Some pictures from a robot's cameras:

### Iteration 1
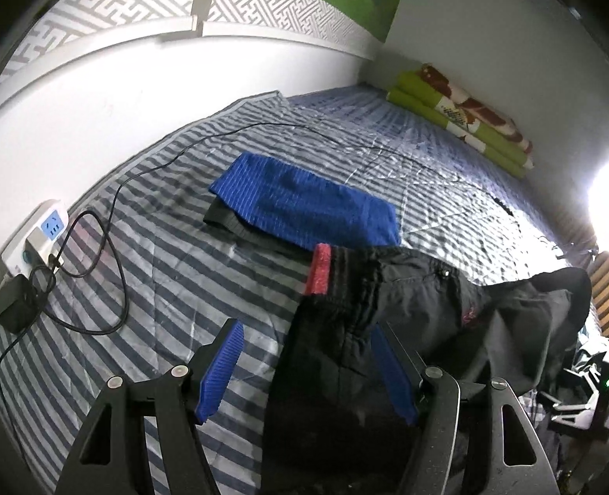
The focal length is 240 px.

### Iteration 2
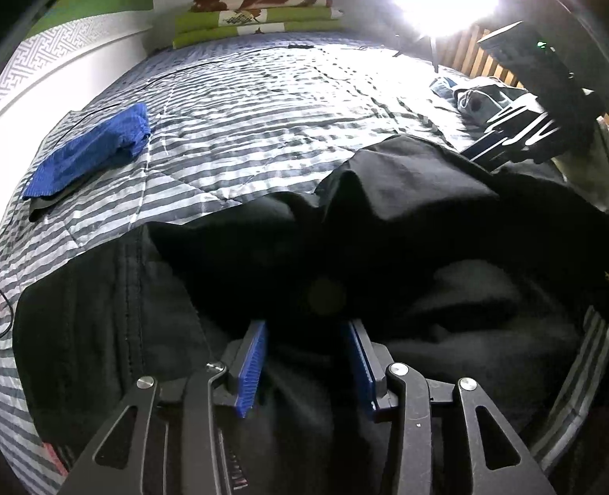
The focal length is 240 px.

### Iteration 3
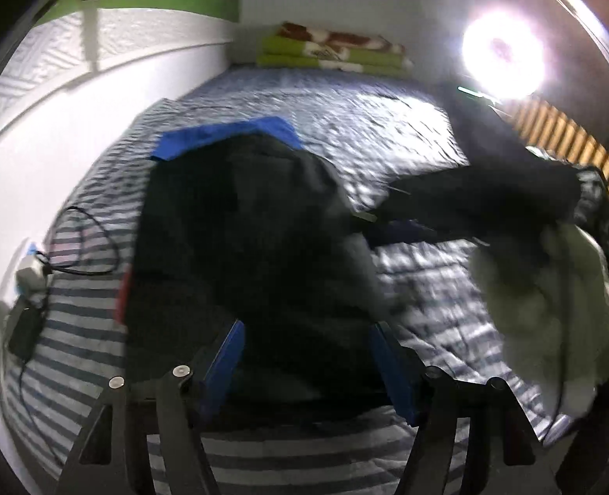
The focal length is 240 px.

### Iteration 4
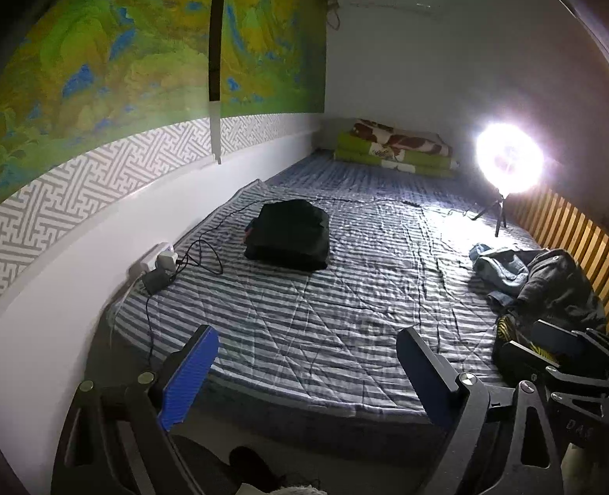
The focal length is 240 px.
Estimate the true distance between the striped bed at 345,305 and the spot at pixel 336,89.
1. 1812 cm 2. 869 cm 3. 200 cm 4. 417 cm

3

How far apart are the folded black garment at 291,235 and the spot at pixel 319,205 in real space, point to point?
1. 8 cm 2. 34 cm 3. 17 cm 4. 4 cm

2

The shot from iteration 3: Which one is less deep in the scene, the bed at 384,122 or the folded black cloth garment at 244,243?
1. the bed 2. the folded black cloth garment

2

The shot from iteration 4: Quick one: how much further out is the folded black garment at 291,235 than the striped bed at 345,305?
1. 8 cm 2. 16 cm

2

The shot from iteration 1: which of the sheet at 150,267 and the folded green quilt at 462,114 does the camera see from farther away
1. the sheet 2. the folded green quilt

2

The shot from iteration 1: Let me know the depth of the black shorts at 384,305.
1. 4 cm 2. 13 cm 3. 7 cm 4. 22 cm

4

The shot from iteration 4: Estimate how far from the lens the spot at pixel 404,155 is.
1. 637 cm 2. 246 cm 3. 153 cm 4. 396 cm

3

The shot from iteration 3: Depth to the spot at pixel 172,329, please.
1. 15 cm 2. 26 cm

1

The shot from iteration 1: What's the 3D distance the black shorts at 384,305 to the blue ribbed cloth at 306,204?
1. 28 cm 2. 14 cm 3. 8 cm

2

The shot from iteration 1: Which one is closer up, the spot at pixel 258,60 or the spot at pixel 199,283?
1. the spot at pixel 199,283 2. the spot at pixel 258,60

1

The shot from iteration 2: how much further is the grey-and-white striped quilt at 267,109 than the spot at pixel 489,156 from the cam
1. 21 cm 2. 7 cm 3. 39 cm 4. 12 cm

4

